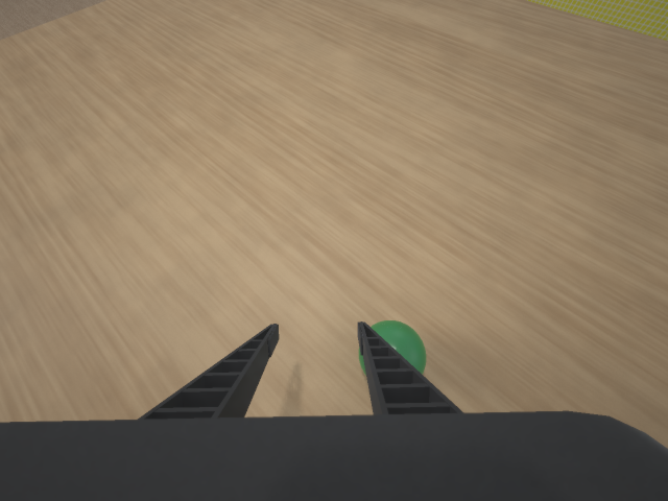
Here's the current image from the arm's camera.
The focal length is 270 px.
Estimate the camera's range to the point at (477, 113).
12.4 inches
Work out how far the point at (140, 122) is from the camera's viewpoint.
12.7 inches
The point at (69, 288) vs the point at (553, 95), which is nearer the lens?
The point at (69, 288)
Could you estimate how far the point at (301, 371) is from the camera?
7.5 inches
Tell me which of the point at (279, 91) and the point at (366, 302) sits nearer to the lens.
The point at (366, 302)
